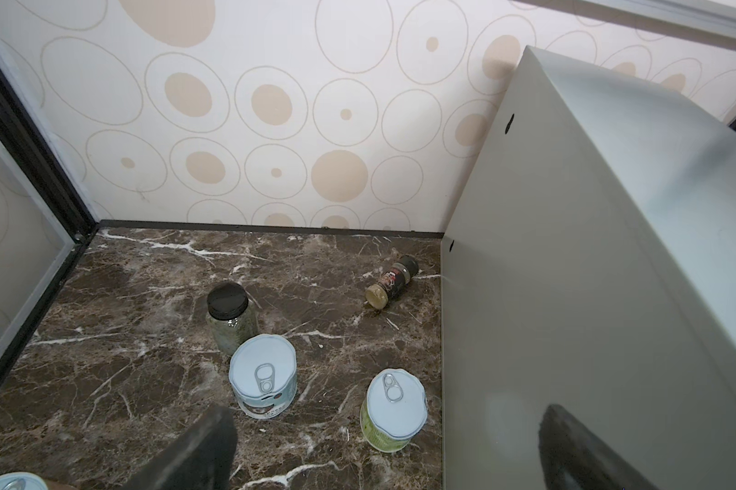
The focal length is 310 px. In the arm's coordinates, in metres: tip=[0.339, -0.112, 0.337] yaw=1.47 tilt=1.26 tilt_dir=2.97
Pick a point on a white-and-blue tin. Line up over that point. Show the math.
White-and-blue tin: pixel (263, 375)
Going straight down, the gripper lands: below the picture
Offset right in the picture ≈ -0.086 m
Offset up in the picture ≈ 0.129 m
Picture right, in the arm's axes = (cos(yaw), sin(yaw)) = (cos(1.47), sin(1.47)) = (0.101, 0.995)
Picture up, in the arm's axes = (-sin(yaw), cos(yaw)) = (-0.995, 0.101)
Move = offset right × picture right + offset up × picture up = -0.086 × (0.101, 0.995) + 0.129 × (-0.995, 0.101) = (-0.137, -0.073) m
New position = tip + move = (0.339, -0.112) + (-0.137, -0.073) = (0.202, -0.185) m
Length of the move = √((-0.137)² + (-0.073)²) = 0.155 m
Lined up before moving (within 0.02 m)? 0.155 ≥ 0.02, so no
